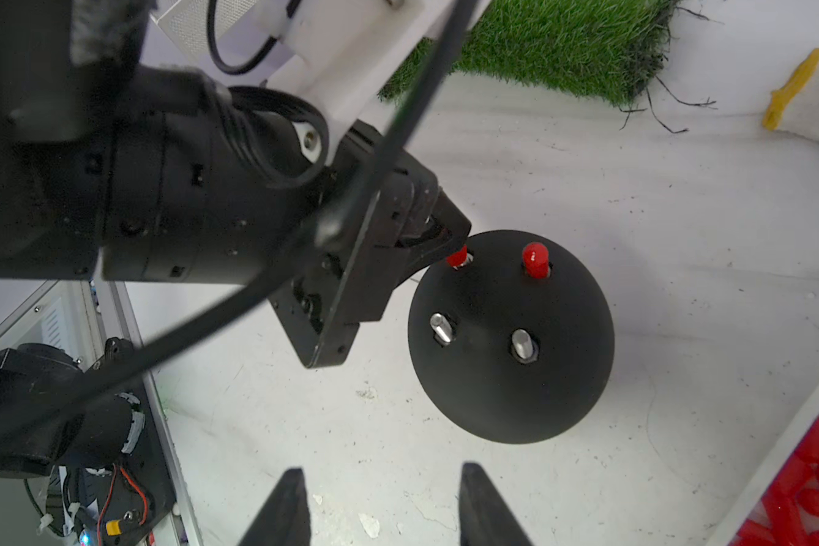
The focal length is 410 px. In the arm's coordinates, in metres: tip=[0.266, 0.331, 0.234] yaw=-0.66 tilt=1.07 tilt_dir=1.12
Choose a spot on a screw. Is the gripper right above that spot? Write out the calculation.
Screw: pixel (442, 329)
Spot straight below the gripper: (500, 521)
Gap right in the picture ~ -0.003 m
Gap up in the picture ~ 0.075 m
Picture right, in the arm's axes = (cos(yaw), sin(yaw)) = (cos(-0.66), sin(-0.66)) = (0.790, -0.613)
Picture up, in the arm's axes = (-sin(yaw), cos(yaw)) = (0.613, 0.790)
Move = gap right * picture right + gap up * picture up = -0.003 * (0.790, -0.613) + 0.075 * (0.613, 0.790) = (0.044, 0.061) m
Target = tip + move = (0.266, 0.331) + (0.044, 0.061) = (0.310, 0.392) m
Distance to move = sqrt(0.044**2 + 0.061**2) = 0.075 m
Lined up (within 0.02 m)? 0.075 >= 0.02, so no
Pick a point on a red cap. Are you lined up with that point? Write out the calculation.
Red cap: pixel (537, 265)
Spot straight below the gripper: (500, 521)
Gap right in the picture ~ 0.048 m
Gap up in the picture ~ 0.094 m
Picture right, in the arm's axes = (cos(yaw), sin(yaw)) = (cos(-0.66), sin(-0.66)) = (0.790, -0.613)
Picture up, in the arm's axes = (-sin(yaw), cos(yaw)) = (0.613, 0.790)
Move = gap right * picture right + gap up * picture up = 0.048 * (0.790, -0.613) + 0.094 * (0.613, 0.790) = (0.096, 0.045) m
Target = tip + move = (0.266, 0.331) + (0.096, 0.045) = (0.362, 0.376) m
Distance to move = sqrt(0.096**2 + 0.045**2) = 0.106 m
Lined up (within 0.02 m)? 0.106 >= 0.02, so no
